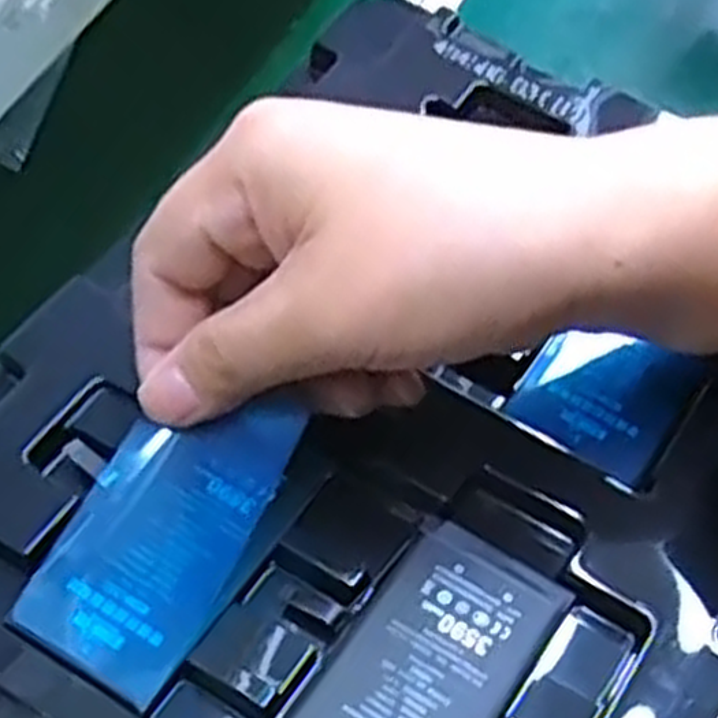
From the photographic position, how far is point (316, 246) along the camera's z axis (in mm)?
245

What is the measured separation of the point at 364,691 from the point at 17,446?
0.375ft

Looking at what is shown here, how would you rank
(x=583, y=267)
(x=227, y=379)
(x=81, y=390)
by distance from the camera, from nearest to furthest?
(x=583, y=267) → (x=227, y=379) → (x=81, y=390)

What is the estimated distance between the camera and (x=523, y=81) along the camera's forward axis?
0.376 m

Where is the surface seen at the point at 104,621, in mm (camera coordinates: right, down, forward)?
(-64, 66, 271)

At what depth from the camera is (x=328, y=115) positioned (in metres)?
0.256

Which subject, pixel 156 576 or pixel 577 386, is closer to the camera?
pixel 156 576

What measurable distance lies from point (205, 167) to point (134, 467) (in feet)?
0.283

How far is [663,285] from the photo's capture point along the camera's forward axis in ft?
0.810

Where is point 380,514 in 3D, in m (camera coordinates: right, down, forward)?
(0.006, 0.045, 0.307)

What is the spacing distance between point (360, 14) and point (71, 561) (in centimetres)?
21.8

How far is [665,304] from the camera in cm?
25.7

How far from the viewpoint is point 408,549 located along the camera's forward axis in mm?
288

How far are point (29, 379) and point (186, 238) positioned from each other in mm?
75

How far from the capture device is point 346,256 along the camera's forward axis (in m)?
0.240

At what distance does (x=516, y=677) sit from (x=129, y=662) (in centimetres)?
9.6

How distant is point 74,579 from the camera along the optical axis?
0.278 meters

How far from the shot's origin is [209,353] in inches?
10.37

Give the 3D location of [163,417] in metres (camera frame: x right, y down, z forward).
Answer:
(-0.049, 0.015, 0.277)

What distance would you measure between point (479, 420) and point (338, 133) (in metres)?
0.099

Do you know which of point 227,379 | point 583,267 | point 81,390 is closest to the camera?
point 583,267

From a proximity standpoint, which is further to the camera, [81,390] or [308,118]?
[81,390]

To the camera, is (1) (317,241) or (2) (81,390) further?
(2) (81,390)
